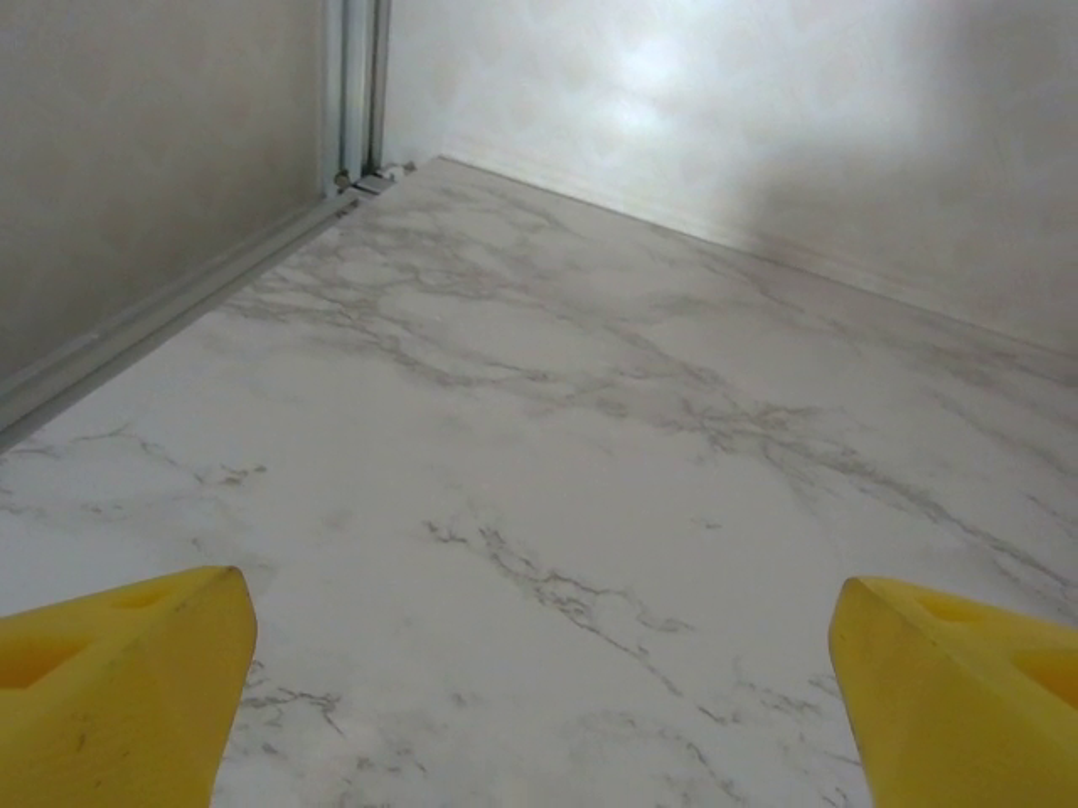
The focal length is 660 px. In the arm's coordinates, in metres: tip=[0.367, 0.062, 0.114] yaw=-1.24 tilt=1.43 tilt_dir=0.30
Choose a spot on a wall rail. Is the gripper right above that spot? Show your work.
Wall rail: pixel (170, 303)
Where the gripper would land: below the image
Gap right in the image ≈ -0.162 m
Gap up in the image ≈ 0.214 m
Image right, in the arm's axes = (cos(yaw), sin(yaw)) = (cos(-1.24), sin(-1.24)) = (0.325, -0.946)
Image up, in the arm's axes = (-sin(yaw), cos(yaw)) = (0.946, 0.325)
Move = gap right × image right + gap up × image up = -0.162 × (0.325, -0.946) + 0.214 × (0.946, 0.325) = (0.150, 0.223) m
Target = tip + move = (0.367, 0.062) + (0.150, 0.223) = (0.517, 0.285) m
Distance to move = √(0.150² + 0.223²) = 0.269 m
Lined up (within 0.02 m)? 0.269 ≥ 0.02, so no
